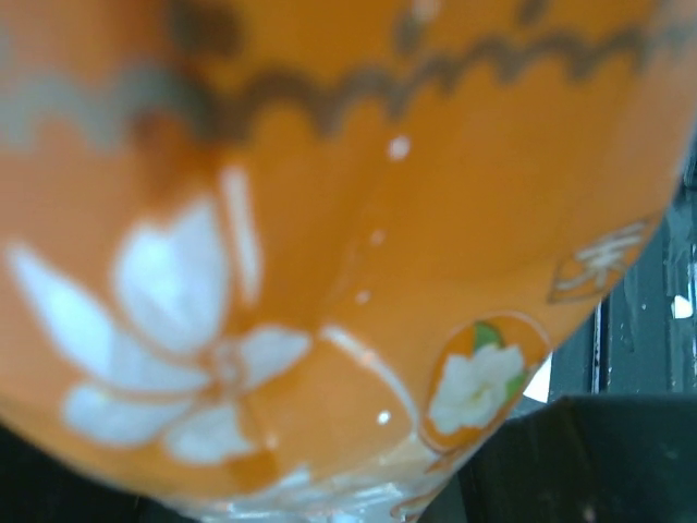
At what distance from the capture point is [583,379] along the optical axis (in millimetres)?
286

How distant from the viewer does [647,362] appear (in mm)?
287

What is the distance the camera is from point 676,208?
0.338m

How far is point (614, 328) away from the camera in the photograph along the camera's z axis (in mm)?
297

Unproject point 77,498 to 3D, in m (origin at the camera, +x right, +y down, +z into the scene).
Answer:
(-0.019, 0.016, 0.029)

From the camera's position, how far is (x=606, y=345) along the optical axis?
29.4 centimetres

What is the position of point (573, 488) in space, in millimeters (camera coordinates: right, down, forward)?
(16, 16, 30)

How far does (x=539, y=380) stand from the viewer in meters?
0.276

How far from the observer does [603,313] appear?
1.000 ft

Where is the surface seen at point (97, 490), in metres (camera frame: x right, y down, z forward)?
(-0.018, 0.016, 0.030)

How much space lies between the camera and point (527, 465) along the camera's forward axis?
0.031m

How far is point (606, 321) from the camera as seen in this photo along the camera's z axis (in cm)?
30.2
